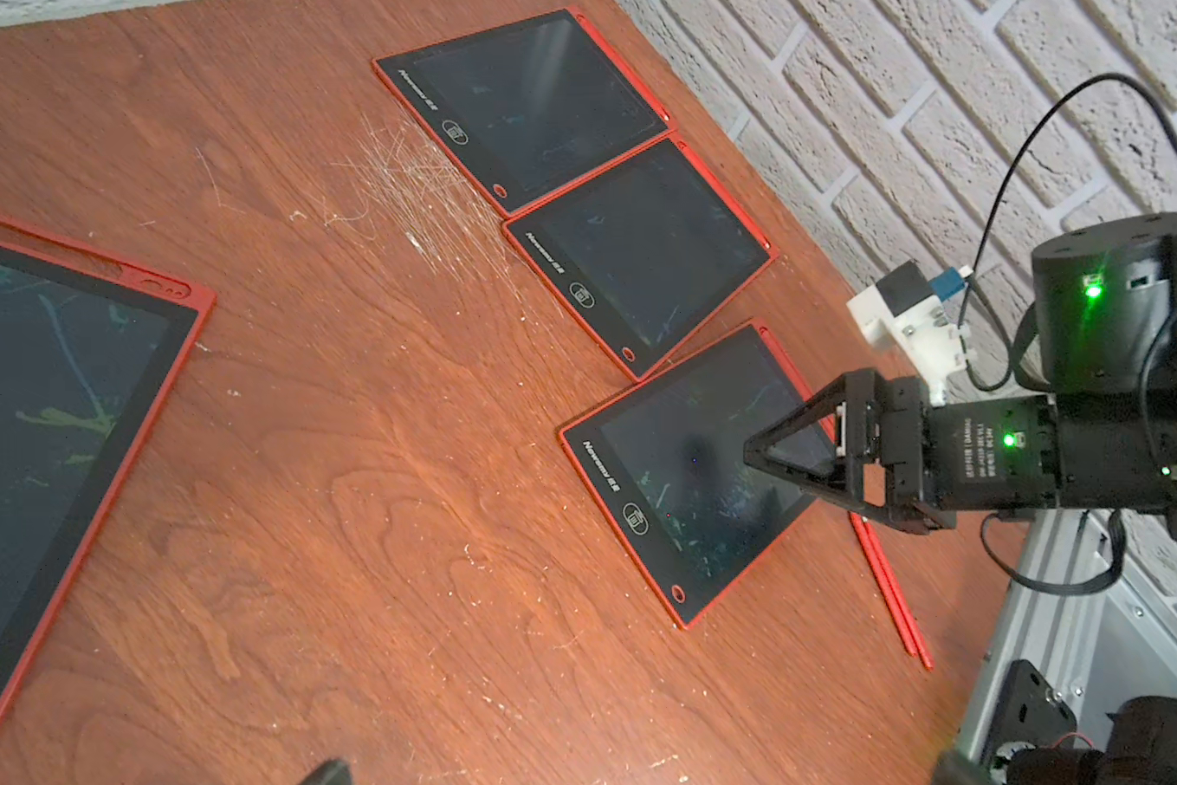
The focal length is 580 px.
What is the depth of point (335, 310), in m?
0.340
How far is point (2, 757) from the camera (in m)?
0.222
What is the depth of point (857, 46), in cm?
48.9
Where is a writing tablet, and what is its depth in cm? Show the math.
Position in the image: (697, 515)
Edges: (657, 374), (765, 549)
Apparent size = √((765 - 657)² + (549 - 374)²) = 206 px
Actual size ≈ 13.9 cm
Depth = focal length × actual size / apparent size = 580 × 13.9 / 206 = 39.1 cm
